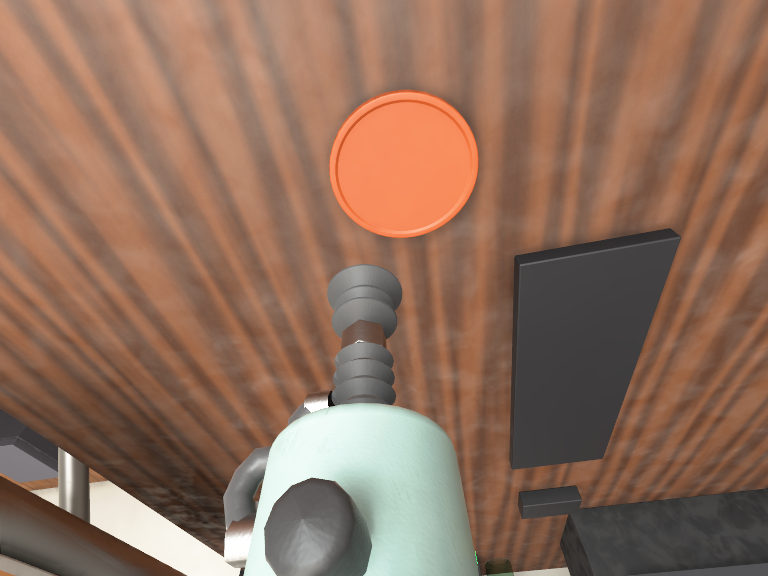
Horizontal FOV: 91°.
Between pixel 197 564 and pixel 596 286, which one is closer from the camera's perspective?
pixel 596 286

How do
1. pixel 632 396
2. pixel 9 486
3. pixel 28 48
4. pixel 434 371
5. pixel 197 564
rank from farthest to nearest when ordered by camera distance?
pixel 197 564
pixel 632 396
pixel 434 371
pixel 9 486
pixel 28 48

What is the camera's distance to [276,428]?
568 mm

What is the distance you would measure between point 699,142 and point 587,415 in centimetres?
38.0

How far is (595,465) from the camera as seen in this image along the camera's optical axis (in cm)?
67.6

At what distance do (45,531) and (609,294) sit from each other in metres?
0.577

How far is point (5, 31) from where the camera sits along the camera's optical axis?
0.251m

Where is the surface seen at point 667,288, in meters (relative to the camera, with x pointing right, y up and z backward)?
(0.313, -0.001, -0.413)

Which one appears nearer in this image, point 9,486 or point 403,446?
point 403,446

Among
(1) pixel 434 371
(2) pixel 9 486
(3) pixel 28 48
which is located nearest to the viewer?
(3) pixel 28 48

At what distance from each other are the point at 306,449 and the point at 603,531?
0.956 meters

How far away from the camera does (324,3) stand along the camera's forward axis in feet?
0.810

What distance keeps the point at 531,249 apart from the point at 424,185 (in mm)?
135

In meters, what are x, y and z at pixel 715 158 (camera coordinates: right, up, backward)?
(0.284, 0.111, -0.321)

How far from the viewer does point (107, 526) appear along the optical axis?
6.584 feet

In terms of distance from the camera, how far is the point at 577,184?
333 millimetres

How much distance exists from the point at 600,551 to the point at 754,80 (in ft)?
2.715

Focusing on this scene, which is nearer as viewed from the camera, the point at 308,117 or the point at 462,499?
the point at 462,499

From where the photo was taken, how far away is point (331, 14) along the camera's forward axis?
0.251 metres

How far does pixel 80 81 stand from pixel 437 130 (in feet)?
0.865

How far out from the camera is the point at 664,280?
38.2cm

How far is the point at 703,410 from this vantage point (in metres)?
0.572

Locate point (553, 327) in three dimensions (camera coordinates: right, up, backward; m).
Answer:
(0.191, -0.044, -0.421)
